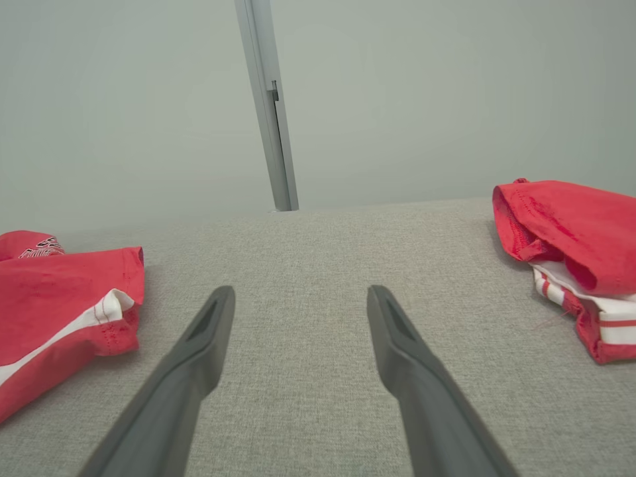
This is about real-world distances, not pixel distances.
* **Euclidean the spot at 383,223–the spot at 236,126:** 46.1 centimetres.
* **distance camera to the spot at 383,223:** 36.8 centimetres.
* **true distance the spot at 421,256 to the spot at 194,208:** 63.9 centimetres.
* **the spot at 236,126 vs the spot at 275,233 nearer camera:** The spot at 275,233.
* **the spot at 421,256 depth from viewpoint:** 29.4 centimetres.
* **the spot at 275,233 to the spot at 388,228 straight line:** 12.2 centimetres.
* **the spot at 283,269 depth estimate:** 29.2 centimetres.
